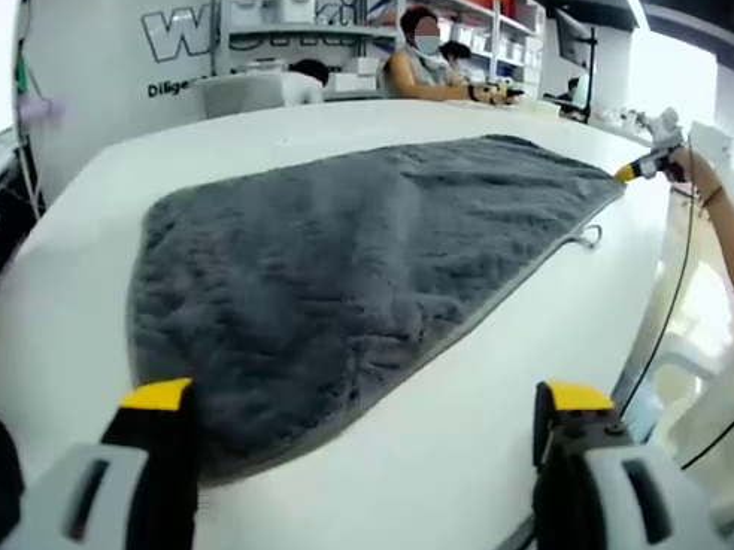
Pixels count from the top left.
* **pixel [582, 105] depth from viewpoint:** 62 inches
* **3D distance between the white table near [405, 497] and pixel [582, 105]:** 96 inches
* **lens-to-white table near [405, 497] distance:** 4 inches
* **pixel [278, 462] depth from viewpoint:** 4 inches
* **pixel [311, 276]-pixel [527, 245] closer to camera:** pixel [311, 276]
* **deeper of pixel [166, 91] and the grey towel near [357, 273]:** pixel [166, 91]
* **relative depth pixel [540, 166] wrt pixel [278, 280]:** 9 inches
